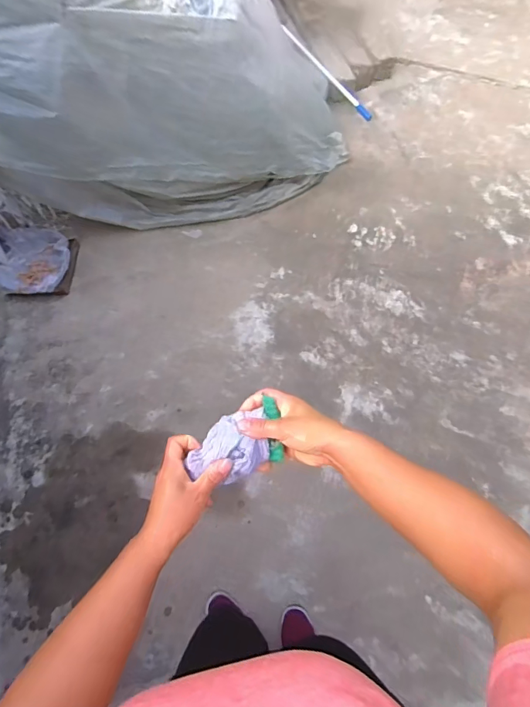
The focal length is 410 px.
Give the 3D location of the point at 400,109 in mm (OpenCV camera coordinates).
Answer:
(698, -1253, 2123)

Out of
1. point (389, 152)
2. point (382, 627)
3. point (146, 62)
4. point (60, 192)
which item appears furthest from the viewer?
point (389, 152)

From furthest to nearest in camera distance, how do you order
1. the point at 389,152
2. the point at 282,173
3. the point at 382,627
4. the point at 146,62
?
1. the point at 389,152
2. the point at 282,173
3. the point at 146,62
4. the point at 382,627

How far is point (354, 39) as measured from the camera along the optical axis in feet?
6.778

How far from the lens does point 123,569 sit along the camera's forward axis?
435 mm

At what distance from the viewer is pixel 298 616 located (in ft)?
4.106

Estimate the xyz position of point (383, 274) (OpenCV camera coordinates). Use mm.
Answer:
(506, -338, 1766)

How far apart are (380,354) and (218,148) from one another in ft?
3.521

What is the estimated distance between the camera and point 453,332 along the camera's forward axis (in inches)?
64.65

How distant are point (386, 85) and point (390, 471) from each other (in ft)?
7.872

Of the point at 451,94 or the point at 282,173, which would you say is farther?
the point at 451,94

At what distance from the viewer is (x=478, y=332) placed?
1.640 metres

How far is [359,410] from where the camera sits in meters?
1.539

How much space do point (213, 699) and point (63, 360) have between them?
162.5 centimetres

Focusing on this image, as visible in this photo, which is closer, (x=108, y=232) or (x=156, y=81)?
(x=156, y=81)

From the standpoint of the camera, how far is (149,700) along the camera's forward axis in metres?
0.287

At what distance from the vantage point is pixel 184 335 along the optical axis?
1673 mm

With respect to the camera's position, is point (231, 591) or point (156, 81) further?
point (156, 81)

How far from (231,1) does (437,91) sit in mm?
1328

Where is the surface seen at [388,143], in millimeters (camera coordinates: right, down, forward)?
(618, -1045, 2056)

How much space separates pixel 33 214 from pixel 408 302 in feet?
5.539

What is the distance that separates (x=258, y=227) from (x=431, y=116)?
3.686 feet

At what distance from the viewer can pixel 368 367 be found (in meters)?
1.607
